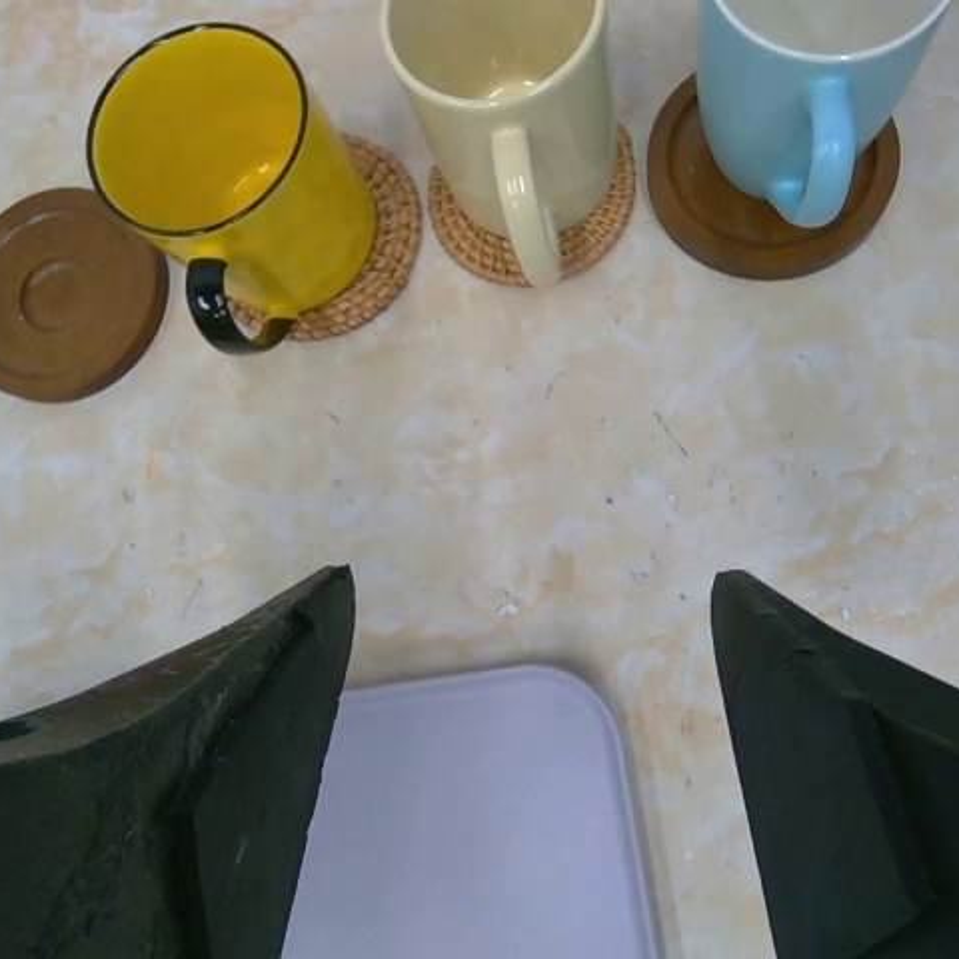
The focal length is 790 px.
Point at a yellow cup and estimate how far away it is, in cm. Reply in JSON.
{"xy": [218, 154], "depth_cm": 34.2}
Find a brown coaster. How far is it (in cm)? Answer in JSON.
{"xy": [734, 230], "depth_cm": 34.0}
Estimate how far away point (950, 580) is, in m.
0.313
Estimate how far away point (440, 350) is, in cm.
35.9
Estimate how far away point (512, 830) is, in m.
0.315
